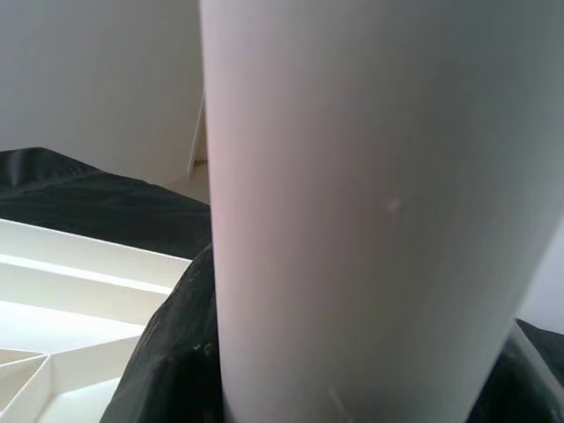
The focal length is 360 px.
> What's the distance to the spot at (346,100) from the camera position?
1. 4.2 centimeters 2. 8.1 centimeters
1
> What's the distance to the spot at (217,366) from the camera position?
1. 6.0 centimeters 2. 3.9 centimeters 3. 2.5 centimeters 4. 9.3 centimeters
1
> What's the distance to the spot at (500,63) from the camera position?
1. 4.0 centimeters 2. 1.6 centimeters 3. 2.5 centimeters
1
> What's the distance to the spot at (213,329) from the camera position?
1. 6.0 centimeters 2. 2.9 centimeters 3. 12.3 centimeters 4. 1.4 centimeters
1
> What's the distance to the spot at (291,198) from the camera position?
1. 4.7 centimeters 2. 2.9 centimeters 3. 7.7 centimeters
1
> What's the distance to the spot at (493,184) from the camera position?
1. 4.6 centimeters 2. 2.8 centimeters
1
